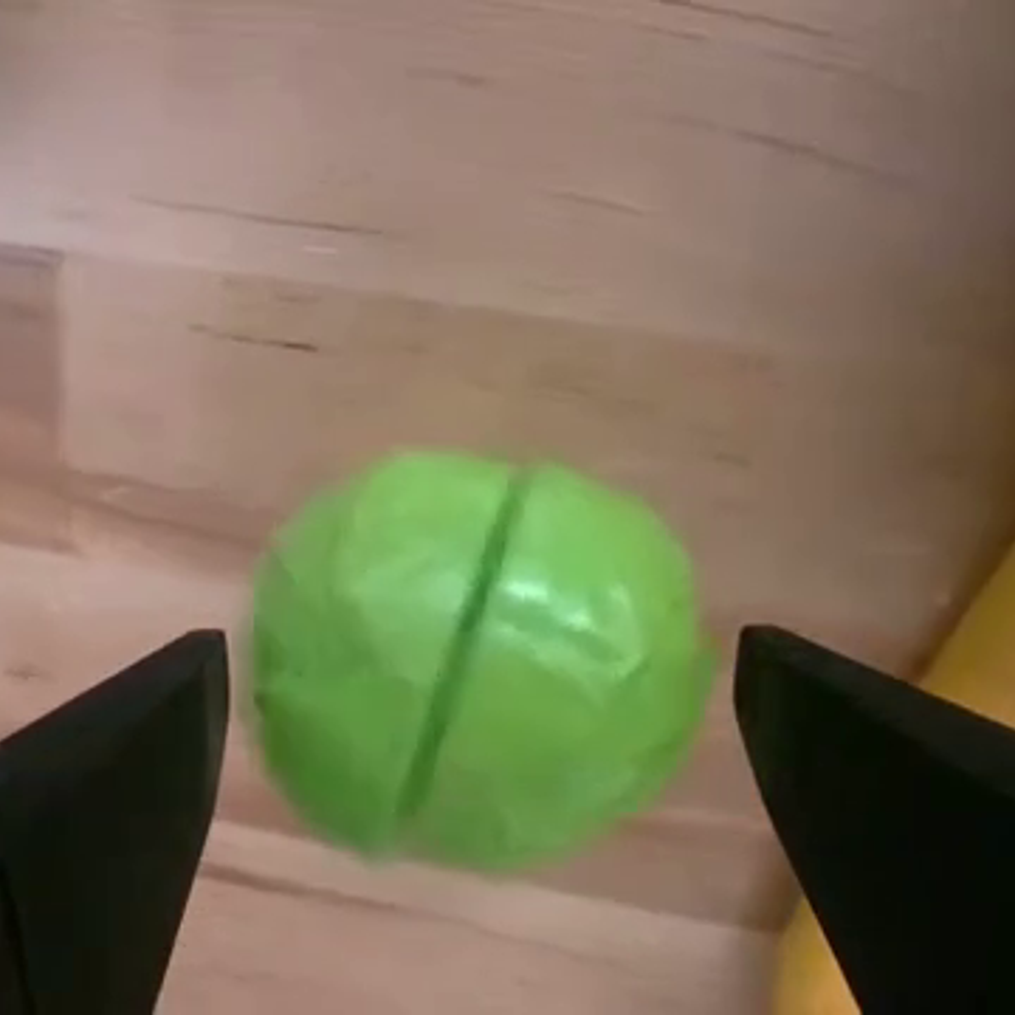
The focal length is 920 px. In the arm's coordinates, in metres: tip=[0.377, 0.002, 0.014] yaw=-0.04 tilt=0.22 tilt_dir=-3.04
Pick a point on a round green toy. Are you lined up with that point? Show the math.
Round green toy: pixel (472, 663)
Going straight down, the gripper lands at: (497, 665)
Error right in the picture ≈ 0.000 m
Error up in the picture ≈ 0.012 m
Picture right, in the arm's axes = (cos(yaw), sin(yaw)) = (cos(-0.04), sin(-0.04)) = (0.999, -0.040)
Picture up, in the arm's axes = (-sin(yaw), cos(yaw)) = (0.040, 0.999)
Move = error right × picture right + error up × picture up = 0.000 × (0.999, -0.040) + 0.012 × (0.040, 0.999) = (0.000, 0.012) m
Target = tip + move = (0.377, 0.002) + (0.000, 0.012) = (0.377, 0.014) m
Distance to move = √(0.000² + 0.012²) = 0.012 m
Lined up (within 0.02 m)? 0.012 < 0.02, so yes
